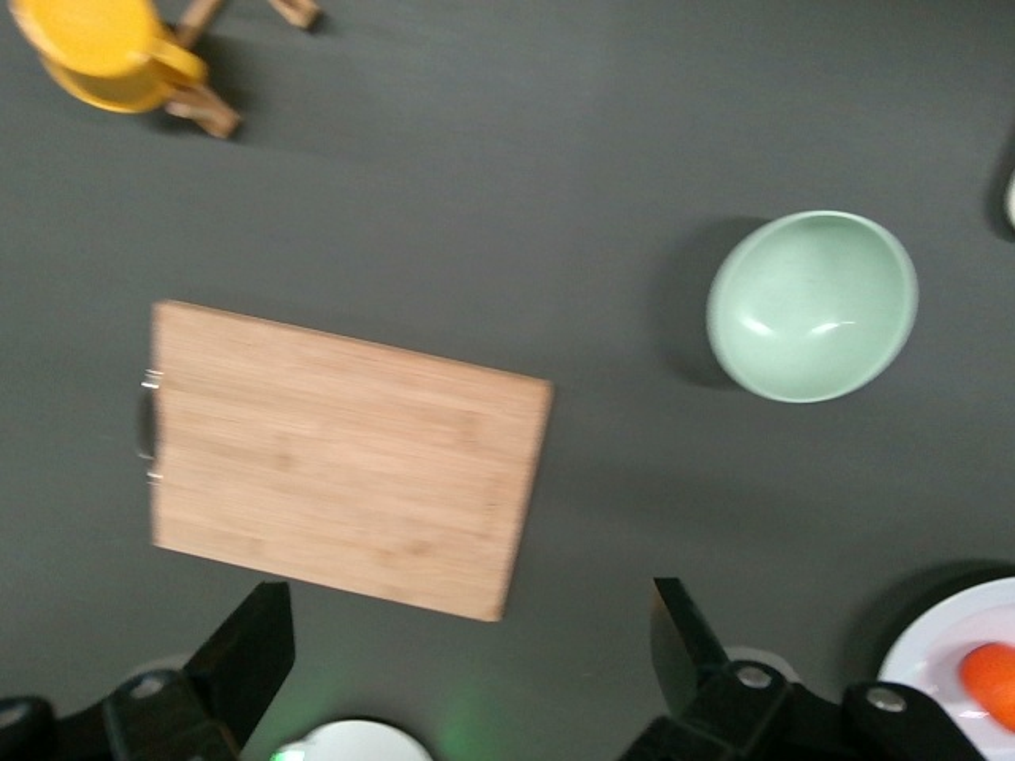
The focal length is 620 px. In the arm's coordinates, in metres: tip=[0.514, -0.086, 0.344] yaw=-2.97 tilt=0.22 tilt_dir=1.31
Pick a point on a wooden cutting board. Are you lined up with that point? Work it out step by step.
Wooden cutting board: pixel (343, 463)
Going straight down, the gripper lands at: (538, 342)
Gap right in the picture ≈ -0.169 m
Gap up in the picture ≈ -0.105 m
Picture right, in the arm's axes = (cos(yaw), sin(yaw)) = (cos(-2.97), sin(-2.97)) = (-0.985, -0.171)
Picture up, in the arm's axes = (-sin(yaw), cos(yaw)) = (0.171, -0.985)
Move = gap right × picture right + gap up × picture up = -0.169 × (-0.985, -0.171) + (-0.105) × (0.171, -0.985) = (0.149, 0.132) m
Goal = tip + move = (0.514, -0.086) + (0.149, 0.132) = (0.663, 0.046) m
Length of the move = √(0.149² + 0.132²) = 0.199 m
Lined up (within 0.02 m)? 0.199 ≥ 0.02, so no
